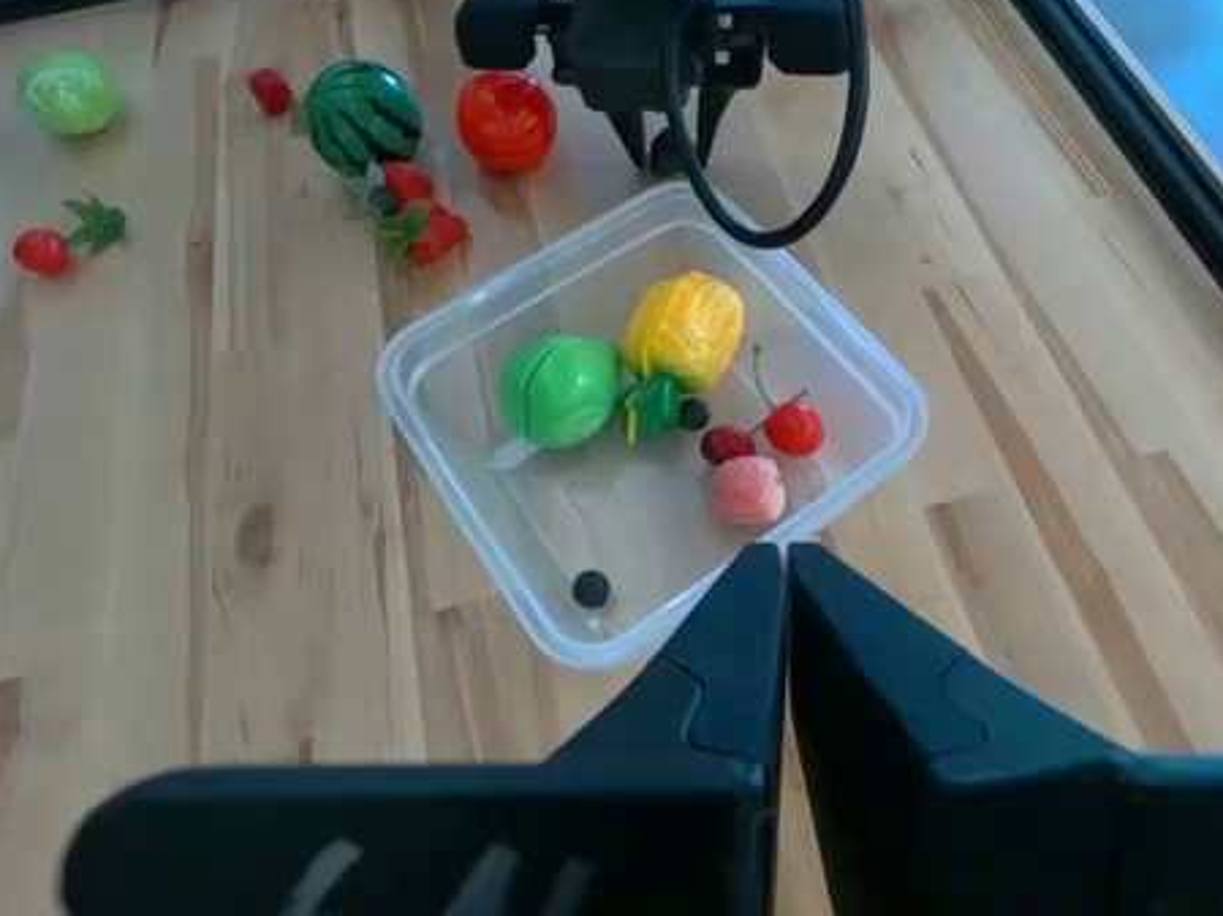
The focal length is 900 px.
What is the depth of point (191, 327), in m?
0.449
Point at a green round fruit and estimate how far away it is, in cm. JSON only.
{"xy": [360, 104], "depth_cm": 45.2}
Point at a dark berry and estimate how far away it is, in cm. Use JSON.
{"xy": [591, 591], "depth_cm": 36.6}
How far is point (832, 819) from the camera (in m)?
0.083
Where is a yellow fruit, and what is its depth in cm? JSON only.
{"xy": [686, 322], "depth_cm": 39.2}
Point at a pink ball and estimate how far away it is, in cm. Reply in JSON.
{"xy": [748, 479], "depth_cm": 37.4}
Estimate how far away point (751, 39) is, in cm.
40.1
